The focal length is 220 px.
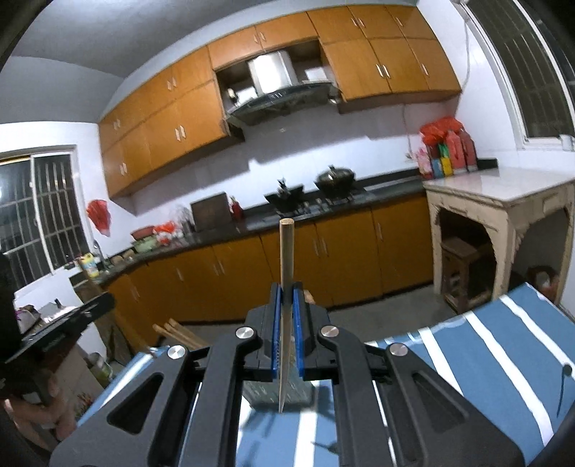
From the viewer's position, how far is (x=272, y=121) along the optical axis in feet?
5.946

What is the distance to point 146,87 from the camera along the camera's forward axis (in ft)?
4.889

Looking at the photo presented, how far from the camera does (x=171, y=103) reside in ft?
4.965

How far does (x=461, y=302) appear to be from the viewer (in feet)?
3.095

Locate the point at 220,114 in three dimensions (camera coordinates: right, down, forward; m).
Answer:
(-0.520, -0.922, 1.498)

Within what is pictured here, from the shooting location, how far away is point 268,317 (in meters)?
0.092

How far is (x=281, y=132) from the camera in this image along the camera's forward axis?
1.826m

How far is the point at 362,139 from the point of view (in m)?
1.734

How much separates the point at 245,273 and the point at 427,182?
141.2 cm

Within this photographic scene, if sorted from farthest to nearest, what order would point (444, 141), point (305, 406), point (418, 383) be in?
point (444, 141) → point (305, 406) → point (418, 383)

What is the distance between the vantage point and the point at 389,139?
5.544 ft

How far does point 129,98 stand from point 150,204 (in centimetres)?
126.0

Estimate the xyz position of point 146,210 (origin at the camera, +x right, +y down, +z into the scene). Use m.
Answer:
(-1.657, -0.269, 2.233)

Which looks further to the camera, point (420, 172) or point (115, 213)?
point (115, 213)

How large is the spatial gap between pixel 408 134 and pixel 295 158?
1.067m

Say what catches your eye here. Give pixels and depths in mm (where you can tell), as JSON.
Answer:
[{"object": "grey perforated holder", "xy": [259, 393], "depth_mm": 314}, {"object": "thin dark utensil", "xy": [566, 370]}, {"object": "striped tablecloth", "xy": [503, 345]}]

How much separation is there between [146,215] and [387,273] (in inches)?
100.77
